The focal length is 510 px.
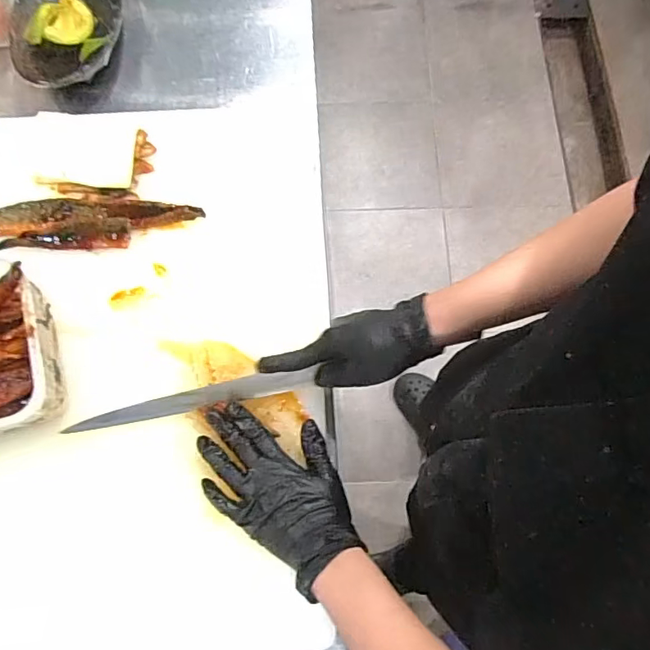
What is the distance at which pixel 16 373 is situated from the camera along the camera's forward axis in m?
0.496

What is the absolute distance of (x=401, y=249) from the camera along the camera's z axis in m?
1.558

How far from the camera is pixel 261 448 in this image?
0.485 meters

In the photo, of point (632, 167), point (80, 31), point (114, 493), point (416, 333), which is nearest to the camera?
point (416, 333)

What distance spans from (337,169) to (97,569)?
1365mm

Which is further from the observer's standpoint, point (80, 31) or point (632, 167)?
point (632, 167)

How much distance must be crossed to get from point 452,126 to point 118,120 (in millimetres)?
1356

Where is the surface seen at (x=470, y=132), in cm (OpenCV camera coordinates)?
(48.4, -64.1, 169.9)

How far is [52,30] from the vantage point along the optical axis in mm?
651

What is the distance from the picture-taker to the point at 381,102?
5.715ft

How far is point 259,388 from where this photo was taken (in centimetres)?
51.7

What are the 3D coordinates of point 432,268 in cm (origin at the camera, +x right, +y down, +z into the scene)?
(32.8, -17.2, 154.6)

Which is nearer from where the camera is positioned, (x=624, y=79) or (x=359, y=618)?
(x=359, y=618)

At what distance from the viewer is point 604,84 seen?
5.864 feet

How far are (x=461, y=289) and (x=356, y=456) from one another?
3.321 ft

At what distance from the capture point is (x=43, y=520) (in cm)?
50.4

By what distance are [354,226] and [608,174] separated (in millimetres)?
914

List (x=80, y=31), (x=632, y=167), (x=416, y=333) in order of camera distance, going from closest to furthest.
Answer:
(x=416, y=333)
(x=80, y=31)
(x=632, y=167)

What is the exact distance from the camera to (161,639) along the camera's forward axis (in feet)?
1.519

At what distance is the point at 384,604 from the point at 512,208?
57.68 inches

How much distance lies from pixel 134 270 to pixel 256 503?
0.290 m

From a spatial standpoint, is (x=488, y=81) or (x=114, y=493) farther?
(x=488, y=81)

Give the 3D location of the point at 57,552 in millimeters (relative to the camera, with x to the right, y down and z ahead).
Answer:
(-261, 223, 496)
